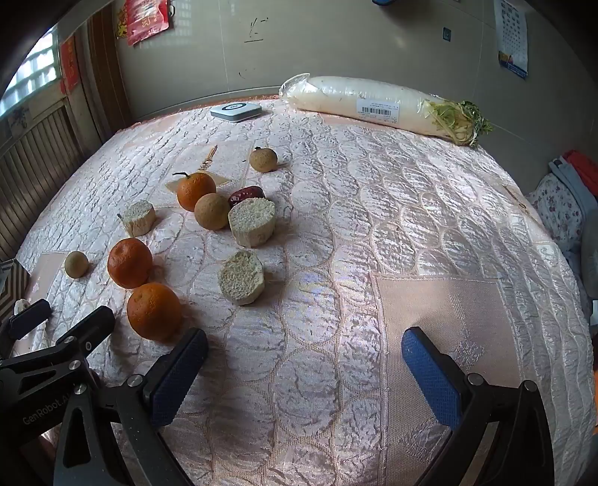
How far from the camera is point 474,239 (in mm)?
149

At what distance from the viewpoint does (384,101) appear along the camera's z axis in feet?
0.797

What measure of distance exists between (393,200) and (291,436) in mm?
181

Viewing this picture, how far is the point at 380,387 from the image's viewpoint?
0.095 m

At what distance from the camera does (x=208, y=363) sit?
4.08 inches

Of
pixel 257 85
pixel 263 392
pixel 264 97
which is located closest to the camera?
pixel 263 392

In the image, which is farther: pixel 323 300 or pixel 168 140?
pixel 168 140

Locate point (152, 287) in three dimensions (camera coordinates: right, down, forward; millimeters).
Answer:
(-79, 12, 105)

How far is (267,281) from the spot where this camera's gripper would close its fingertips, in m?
0.034

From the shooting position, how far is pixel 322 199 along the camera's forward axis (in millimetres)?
177

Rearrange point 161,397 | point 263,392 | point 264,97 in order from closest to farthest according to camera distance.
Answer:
point 161,397 → point 263,392 → point 264,97

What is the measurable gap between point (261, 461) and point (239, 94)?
77.4 cm

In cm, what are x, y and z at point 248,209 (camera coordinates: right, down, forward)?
(-3.4, -3.6, 14.5)

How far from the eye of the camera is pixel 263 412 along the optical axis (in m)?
0.089

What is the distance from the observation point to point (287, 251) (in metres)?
0.146

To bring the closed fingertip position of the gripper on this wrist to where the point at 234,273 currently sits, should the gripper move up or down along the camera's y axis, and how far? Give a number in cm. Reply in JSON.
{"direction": "up", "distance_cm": 3.2}

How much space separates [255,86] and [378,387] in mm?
741

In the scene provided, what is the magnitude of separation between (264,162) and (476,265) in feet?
0.639

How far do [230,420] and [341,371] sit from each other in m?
0.058

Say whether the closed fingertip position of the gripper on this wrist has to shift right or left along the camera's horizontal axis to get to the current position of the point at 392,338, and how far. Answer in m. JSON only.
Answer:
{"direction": "right", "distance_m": 0.047}

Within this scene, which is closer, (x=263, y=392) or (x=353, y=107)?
(x=263, y=392)

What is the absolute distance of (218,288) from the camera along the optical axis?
13.0cm

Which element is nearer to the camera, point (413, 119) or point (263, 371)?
point (263, 371)

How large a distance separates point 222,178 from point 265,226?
102mm

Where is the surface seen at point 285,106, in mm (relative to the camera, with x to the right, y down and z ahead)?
(-26, -281, 338)

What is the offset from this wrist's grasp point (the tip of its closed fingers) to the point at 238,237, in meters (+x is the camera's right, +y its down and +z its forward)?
(-0.040, -0.054, 0.012)

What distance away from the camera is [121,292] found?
128 mm
